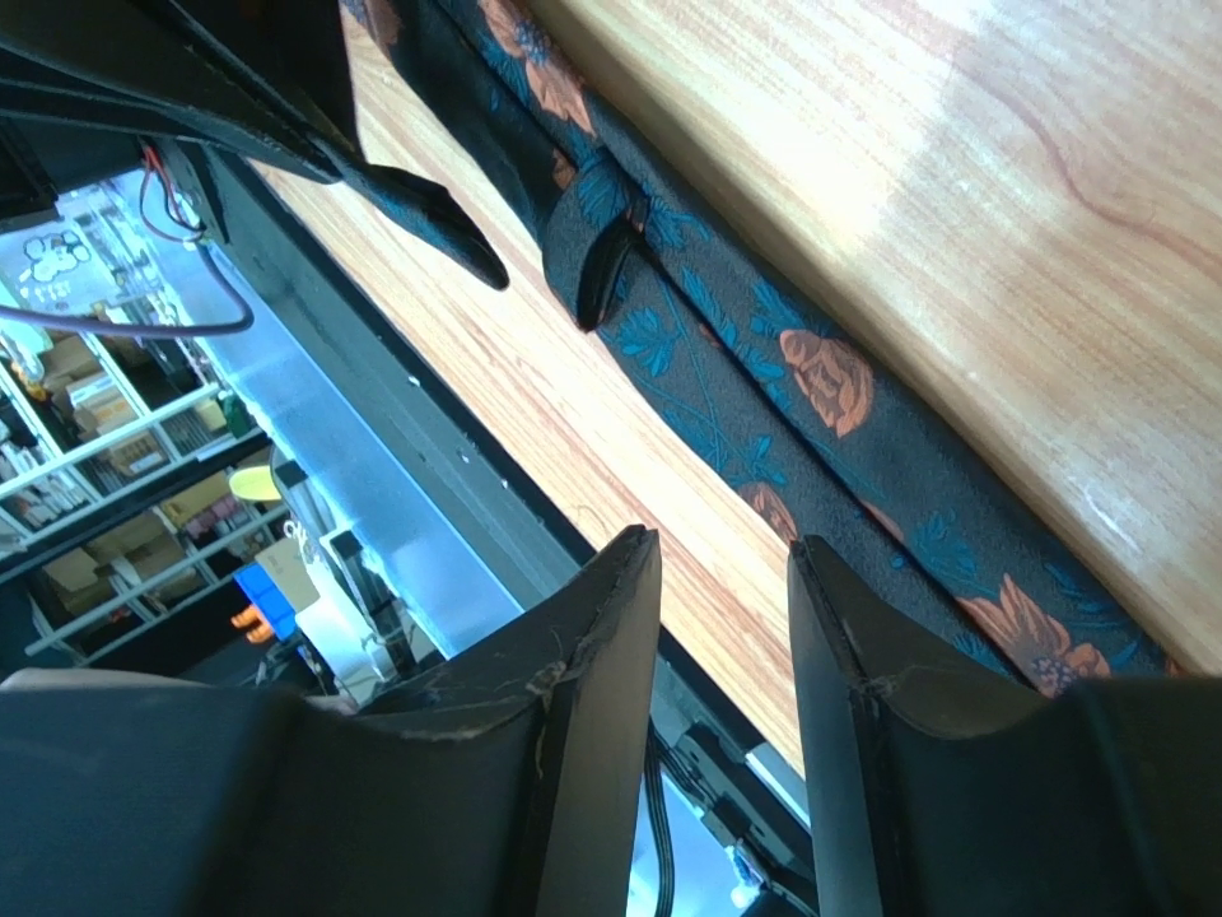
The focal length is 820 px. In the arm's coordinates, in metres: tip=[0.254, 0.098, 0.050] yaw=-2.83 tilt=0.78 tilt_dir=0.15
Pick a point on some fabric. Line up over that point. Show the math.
Fabric: pixel (798, 418)
Spot straight below the gripper: (833, 459)
Gap right in the picture: about -0.009 m
Gap up in the picture: about 0.004 m
Picture right, in the arm's axes = (cos(yaw), sin(yaw)) = (cos(-2.83), sin(-2.83)) = (-0.952, -0.307)
Picture up, in the arm's axes = (-sin(yaw), cos(yaw)) = (0.307, -0.952)
Move = gap right * picture right + gap up * picture up = -0.009 * (-0.952, -0.307) + 0.004 * (0.307, -0.952) = (0.010, -0.001) m
Target = tip + move = (0.254, 0.098) + (0.010, -0.001) = (0.264, 0.097) m
Length of the move = sqrt(0.010^2 + (-0.001)^2) = 0.010 m
Lined up to begin with (within 0.02 m)? 0.010 < 0.02, so yes
